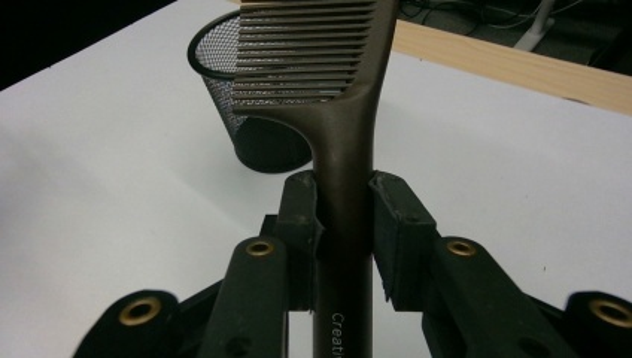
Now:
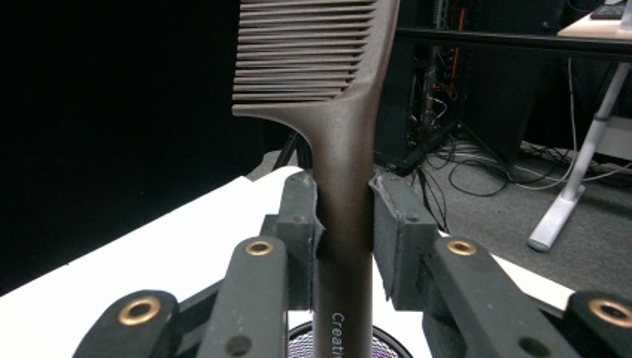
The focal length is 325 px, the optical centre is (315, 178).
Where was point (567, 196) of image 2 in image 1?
[534, 30]
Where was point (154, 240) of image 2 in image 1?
[122, 44]
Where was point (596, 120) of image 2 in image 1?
out of view
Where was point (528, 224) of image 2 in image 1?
hidden
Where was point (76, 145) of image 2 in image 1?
out of view
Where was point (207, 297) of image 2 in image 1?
on the gripper
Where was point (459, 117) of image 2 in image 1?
out of view
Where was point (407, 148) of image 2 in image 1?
out of view
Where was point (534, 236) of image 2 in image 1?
hidden
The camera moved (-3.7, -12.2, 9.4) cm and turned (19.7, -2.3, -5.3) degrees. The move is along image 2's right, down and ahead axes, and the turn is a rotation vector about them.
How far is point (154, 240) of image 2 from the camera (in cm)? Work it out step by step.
Same point in image 1: (122, 44)
Lens distortion: small
Without the rotation = (122, 44) rotated by (-19.7, 2.3, 5.3) degrees = (161, 149)
Parallax in y = 149 - 240 = -91 px
Pixels from centre = 149 - 178 = -29 px
Depth = (focal length * move down - pixels from centre * move ahead) / parallax = (325 * (-12.2) - (-29) * 9.4) / (-91) = (-3965 - (-272.6)) / (-91) = -3692.4 / (-91) = 40.6 cm
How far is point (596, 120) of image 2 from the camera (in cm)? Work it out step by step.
Same point in image 1: out of view, so can't triangulate
Depth by eye: about 115.7 cm
